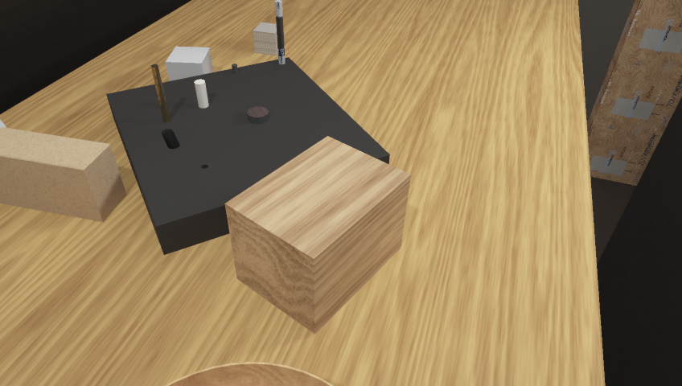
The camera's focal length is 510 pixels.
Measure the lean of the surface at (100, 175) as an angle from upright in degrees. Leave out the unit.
0
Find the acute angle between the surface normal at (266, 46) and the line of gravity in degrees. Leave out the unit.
90
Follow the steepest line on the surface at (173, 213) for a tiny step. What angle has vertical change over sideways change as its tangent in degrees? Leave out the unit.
0
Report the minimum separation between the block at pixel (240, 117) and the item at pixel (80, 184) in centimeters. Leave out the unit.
1.1
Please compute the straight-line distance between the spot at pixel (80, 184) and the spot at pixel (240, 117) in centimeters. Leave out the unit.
15.0
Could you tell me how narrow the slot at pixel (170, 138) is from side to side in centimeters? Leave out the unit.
1.0
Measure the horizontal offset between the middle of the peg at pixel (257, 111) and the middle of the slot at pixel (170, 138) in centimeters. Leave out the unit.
8.0
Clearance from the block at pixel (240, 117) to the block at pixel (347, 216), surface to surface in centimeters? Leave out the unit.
0.7
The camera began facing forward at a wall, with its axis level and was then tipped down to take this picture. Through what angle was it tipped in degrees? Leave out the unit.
40
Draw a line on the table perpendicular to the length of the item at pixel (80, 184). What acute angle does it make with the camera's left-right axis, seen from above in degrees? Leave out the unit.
78
